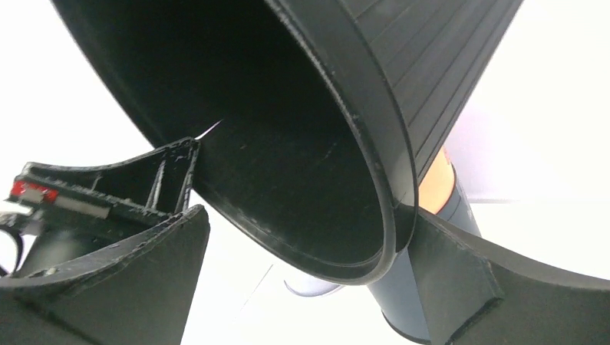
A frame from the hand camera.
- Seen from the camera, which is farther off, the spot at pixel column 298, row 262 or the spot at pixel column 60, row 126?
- The spot at pixel column 60, row 126
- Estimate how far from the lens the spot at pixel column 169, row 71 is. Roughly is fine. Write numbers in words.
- Two hundred fifty-eight millimetres
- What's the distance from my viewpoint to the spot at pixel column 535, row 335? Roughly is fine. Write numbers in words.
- Sixty-three millimetres
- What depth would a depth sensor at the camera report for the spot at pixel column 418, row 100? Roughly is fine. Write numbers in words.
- One hundred twelve millimetres
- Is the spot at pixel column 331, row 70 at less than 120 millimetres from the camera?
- Yes
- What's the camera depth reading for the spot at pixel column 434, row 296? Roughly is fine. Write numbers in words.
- One hundred thirteen millimetres
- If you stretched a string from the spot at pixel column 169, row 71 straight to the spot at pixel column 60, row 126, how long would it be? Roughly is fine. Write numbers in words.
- Six hundred three millimetres
